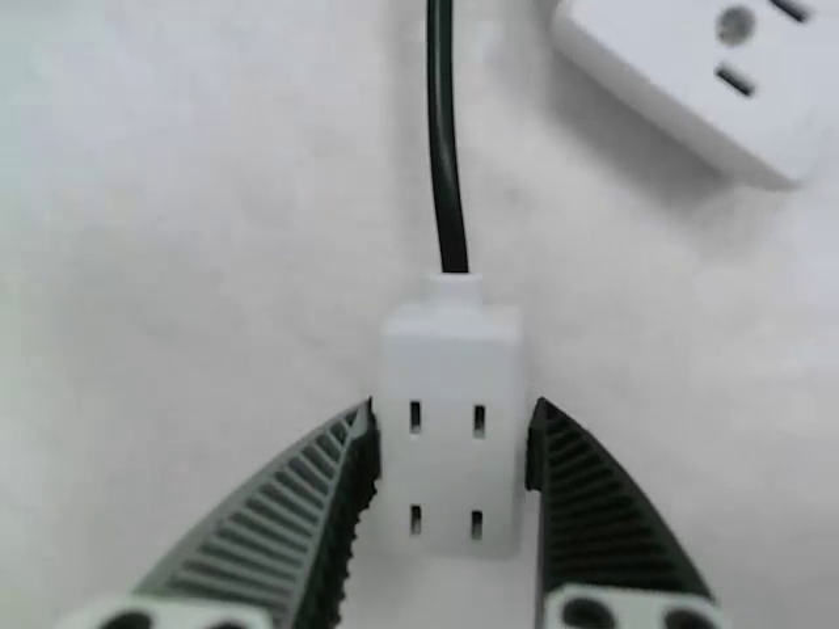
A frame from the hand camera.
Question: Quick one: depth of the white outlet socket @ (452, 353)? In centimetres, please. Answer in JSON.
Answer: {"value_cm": 10.8}

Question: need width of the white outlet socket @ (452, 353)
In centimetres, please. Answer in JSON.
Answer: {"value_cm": 2.9}

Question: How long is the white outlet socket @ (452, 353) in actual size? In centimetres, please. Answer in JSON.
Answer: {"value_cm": 5.5}

